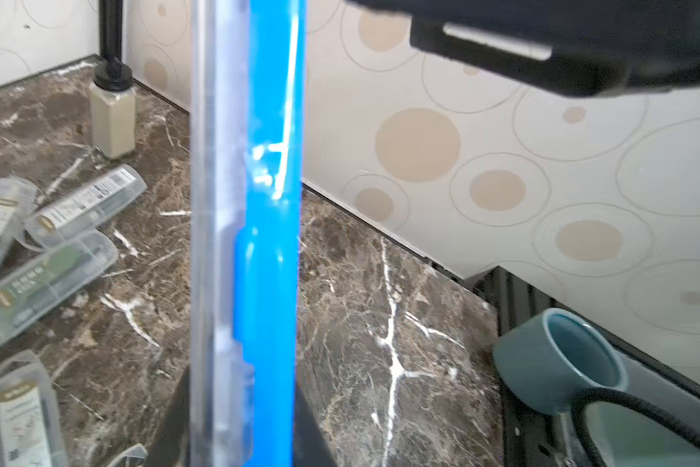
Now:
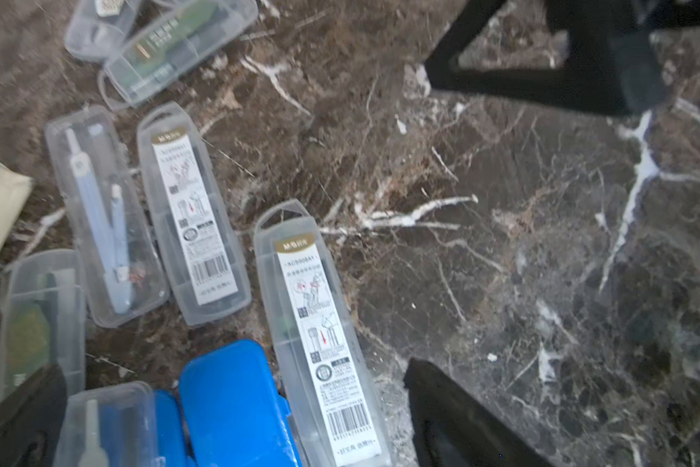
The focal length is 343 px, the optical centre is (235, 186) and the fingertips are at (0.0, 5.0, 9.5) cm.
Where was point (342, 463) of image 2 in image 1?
out of view
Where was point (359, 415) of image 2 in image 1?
out of view
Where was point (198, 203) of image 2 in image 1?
out of view
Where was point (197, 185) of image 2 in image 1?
[40, 445]
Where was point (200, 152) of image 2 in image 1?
[48, 403]
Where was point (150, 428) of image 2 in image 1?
out of view
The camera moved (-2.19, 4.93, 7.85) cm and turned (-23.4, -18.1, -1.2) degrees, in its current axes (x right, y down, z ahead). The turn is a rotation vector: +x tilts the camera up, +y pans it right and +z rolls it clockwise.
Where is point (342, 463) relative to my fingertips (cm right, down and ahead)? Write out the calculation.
In image 1: out of view, so can't triangulate
Estimated depth ~ 17.2 cm
Right of the camera ~ 5.4 cm
Down from the camera ~ 13.0 cm
From the fingertips = (right, down, depth) - fingertips = (5.4, 13.0, 17.2) - (0.0, 5.0, 9.5) = (5.4, 8.0, 7.7) cm
If I closed now, would that point be between the fingertips? no
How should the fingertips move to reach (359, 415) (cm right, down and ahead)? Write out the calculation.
In image 1: out of view, so can't triangulate
Estimated depth ~ 17.9 cm
Right of the camera ~ 6.5 cm
Down from the camera ~ 11.2 cm
From the fingertips = (right, down, depth) - fingertips = (6.5, 11.2, 17.9) - (0.0, 5.0, 9.5) = (6.5, 6.2, 8.4) cm
If I closed now, would that point be between the fingertips? no
